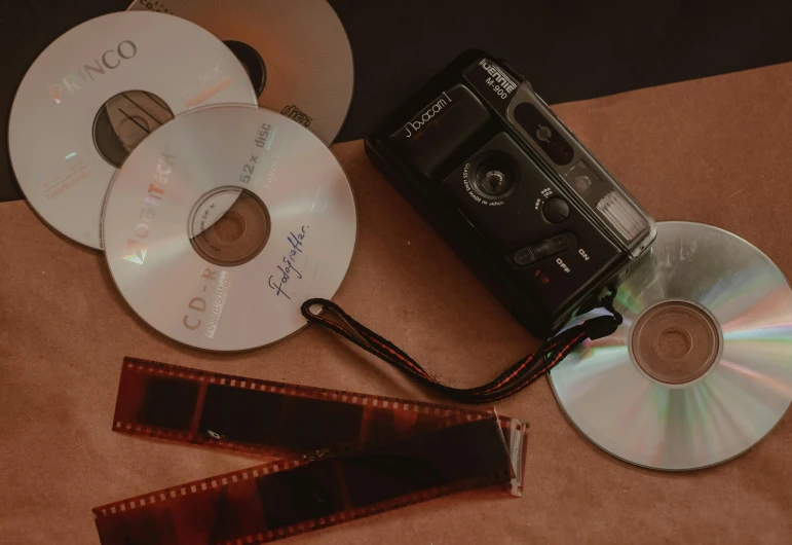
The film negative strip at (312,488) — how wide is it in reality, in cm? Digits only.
3.1
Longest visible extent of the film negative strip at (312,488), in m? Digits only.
0.196
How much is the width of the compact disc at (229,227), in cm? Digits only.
12.0
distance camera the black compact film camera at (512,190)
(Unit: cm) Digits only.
47.0
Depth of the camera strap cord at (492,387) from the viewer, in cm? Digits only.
49.0
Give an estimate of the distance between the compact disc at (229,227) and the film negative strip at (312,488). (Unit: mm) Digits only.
130
